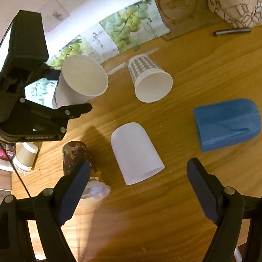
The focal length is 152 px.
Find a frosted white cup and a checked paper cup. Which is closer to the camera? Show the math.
Frosted white cup: at (136, 152), depth ≈ 22.3 cm
Checked paper cup: at (149, 79), depth ≈ 25.5 cm
Compare the depths: 22.3 < 25.5
Closer to the camera: frosted white cup
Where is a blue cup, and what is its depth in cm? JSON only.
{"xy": [226, 123], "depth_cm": 18.3}
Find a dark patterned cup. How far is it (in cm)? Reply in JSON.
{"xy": [74, 155], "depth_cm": 26.0}
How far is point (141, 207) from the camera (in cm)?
23.9
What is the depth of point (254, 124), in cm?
17.1
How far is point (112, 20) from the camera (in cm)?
33.0
